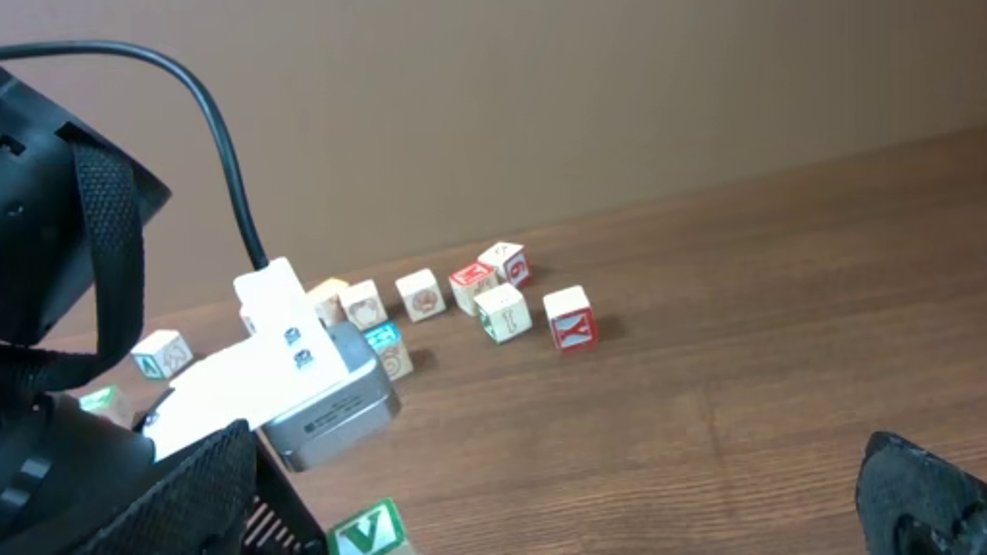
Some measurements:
**Question:** what side of the pale wooden alphabet-cube tower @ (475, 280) is the gripper on, horizontally speaking, in this image?
**Answer:** right

**Question:** Where the pale wooden red-bordered cube @ (569, 311) currently is, that's where the pale wooden alphabet-cube tower @ (475, 280) should go; what's the move in the camera's left/right, up/down and forward/back directions? Give it in cm.
**Answer:** 7.4 to the right / 1.6 down / 7.3 back

